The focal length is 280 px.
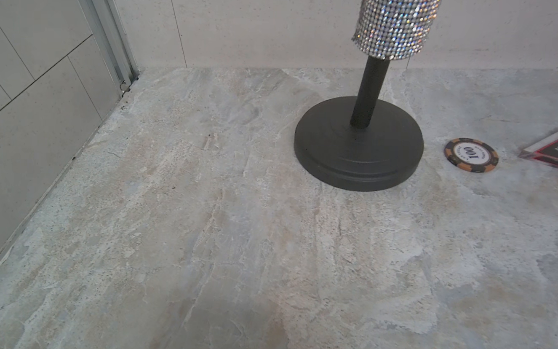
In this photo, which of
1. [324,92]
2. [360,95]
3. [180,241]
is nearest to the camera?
[180,241]

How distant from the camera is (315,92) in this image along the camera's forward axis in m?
0.332

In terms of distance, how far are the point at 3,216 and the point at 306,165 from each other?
0.286 metres

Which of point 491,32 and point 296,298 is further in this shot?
point 491,32

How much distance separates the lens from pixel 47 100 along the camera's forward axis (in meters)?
0.290

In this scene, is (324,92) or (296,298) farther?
(324,92)

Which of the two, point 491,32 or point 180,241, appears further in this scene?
point 491,32

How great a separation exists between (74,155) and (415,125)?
1.200 feet

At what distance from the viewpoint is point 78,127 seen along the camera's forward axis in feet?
1.068

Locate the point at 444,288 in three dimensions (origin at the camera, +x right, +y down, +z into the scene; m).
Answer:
(0.102, 0.067, 0.179)

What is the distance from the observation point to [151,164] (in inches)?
10.32

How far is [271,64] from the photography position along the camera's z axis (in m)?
0.394

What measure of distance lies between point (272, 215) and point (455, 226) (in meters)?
0.130

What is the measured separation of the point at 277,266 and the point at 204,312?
5.5 cm

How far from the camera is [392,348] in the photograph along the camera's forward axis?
155 mm

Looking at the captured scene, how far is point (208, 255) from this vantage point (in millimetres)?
195

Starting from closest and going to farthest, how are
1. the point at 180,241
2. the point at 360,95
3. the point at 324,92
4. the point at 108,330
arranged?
the point at 108,330 → the point at 180,241 → the point at 360,95 → the point at 324,92

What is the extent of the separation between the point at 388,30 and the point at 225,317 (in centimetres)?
18.7

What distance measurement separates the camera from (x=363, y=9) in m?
0.186

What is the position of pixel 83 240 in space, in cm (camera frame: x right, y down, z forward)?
(-15.4, 4.9, 20.5)

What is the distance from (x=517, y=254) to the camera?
195 millimetres

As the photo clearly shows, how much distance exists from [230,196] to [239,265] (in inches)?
2.38

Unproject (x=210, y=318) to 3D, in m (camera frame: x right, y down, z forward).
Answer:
(-0.043, 0.084, 0.165)
